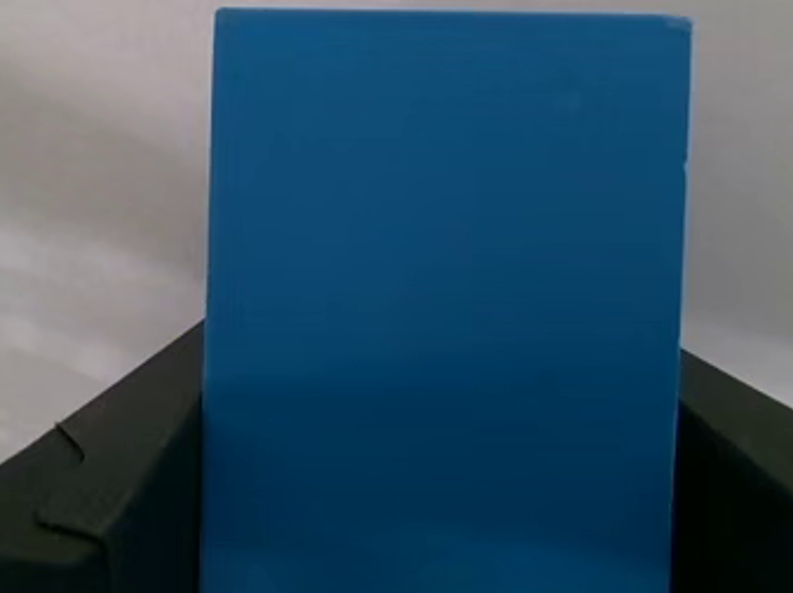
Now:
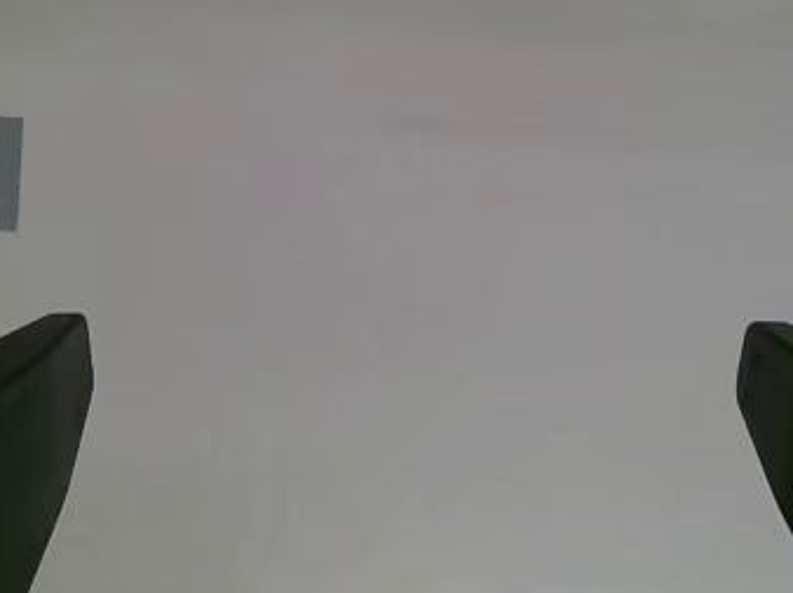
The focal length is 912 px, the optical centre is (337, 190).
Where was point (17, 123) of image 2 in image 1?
out of view
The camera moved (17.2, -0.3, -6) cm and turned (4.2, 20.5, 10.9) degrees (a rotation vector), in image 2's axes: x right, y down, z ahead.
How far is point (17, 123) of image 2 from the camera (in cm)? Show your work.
In image 1: out of view, so can't triangulate
Depth ≈ 19.5 cm
